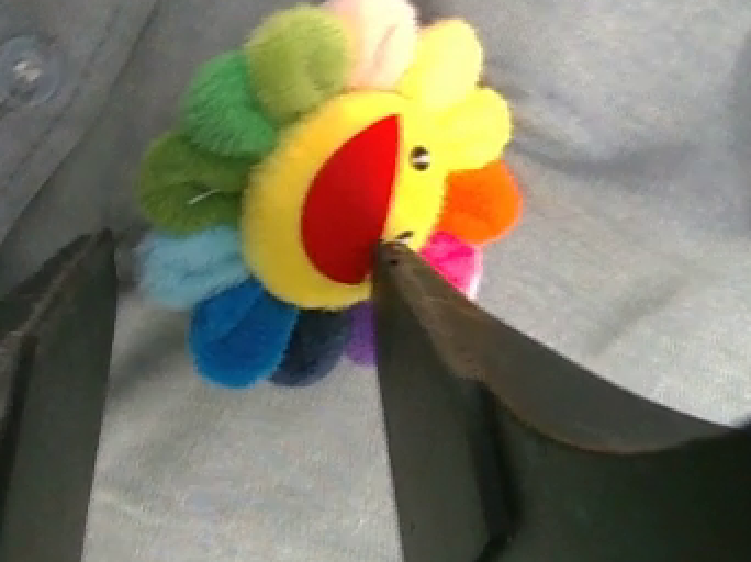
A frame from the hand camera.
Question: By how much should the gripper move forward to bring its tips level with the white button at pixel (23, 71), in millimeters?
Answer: 22 mm

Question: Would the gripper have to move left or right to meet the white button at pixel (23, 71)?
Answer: left

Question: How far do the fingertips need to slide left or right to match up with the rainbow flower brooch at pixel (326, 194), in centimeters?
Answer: right 1.3 cm

